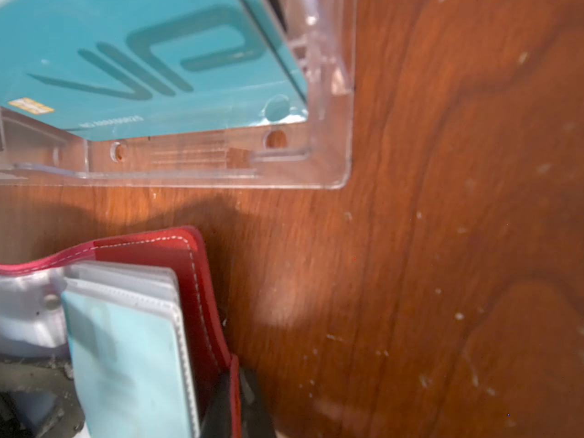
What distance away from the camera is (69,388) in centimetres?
9.8

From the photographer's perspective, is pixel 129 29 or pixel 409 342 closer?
pixel 129 29

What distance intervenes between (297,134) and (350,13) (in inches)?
1.14

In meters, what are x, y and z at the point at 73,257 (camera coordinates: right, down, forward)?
(-0.077, 0.013, 0.097)

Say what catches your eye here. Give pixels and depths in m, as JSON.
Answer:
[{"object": "cards", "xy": [128, 372], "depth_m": 0.089}]

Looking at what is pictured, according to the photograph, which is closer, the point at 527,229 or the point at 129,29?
the point at 129,29

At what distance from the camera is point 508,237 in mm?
73

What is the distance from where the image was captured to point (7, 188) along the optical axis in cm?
13.4

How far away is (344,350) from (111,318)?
6.8 centimetres

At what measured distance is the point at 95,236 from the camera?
115mm

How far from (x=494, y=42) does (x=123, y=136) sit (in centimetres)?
10.4

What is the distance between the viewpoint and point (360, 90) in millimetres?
79

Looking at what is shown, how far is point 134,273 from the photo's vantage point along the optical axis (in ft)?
0.279

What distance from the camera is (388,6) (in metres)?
0.075

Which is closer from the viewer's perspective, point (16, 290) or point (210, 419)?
point (210, 419)

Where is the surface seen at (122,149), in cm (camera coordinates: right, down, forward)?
(-6.3, -2.4, 10.4)

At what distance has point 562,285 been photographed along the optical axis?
0.235 ft

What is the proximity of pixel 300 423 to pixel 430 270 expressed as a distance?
2.17 inches
